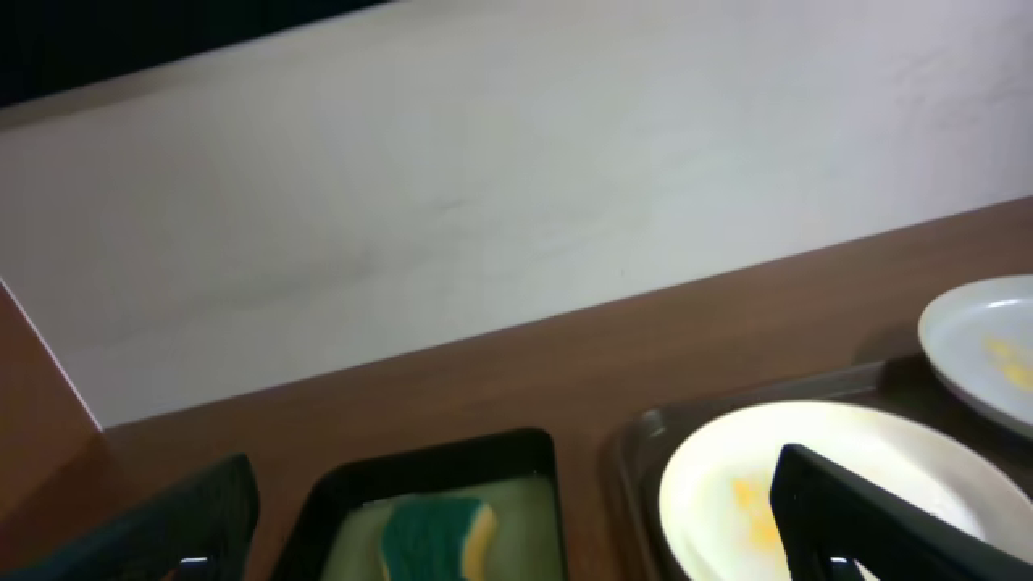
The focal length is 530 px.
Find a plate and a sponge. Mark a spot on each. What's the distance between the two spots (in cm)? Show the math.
Plate: pixel (719, 526), depth ≈ 32.5 cm
Sponge: pixel (439, 531), depth ≈ 33.5 cm
Gap across the image ≈ 17.6 cm
Depth gap = 33.5 - 32.5 = 1.0 cm
Distance = √(gap across the image² + depth gap²) = √(17.6² + 1.0²) = 17.6 cm
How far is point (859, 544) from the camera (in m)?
0.073
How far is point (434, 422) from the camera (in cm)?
51.0
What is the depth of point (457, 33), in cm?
53.7
